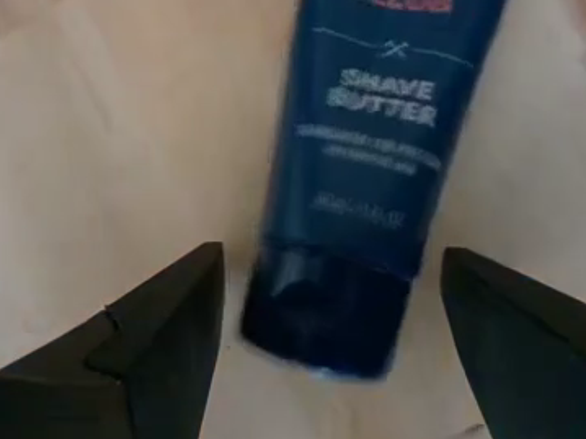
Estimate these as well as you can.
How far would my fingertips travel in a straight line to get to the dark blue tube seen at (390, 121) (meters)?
roughly 0.035 m
